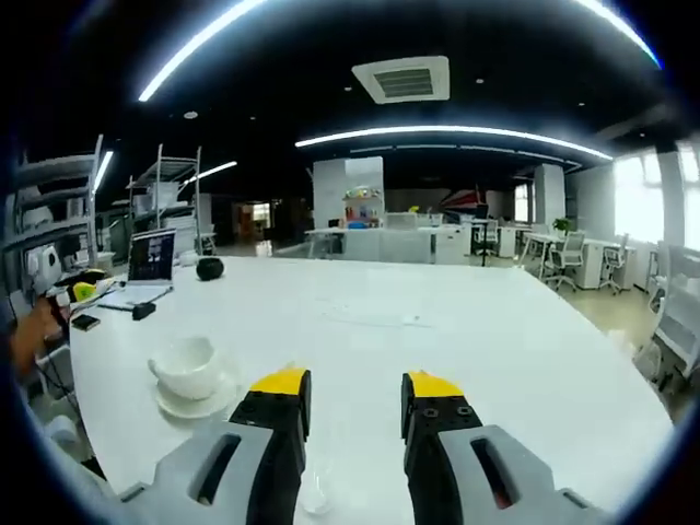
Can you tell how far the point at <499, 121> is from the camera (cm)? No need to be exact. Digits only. 255
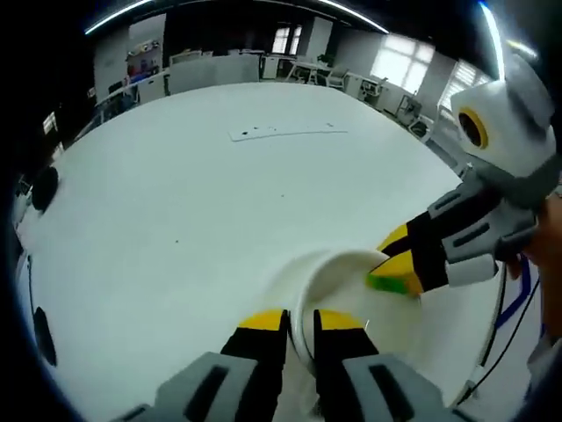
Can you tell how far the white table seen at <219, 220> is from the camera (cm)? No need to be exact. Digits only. 21
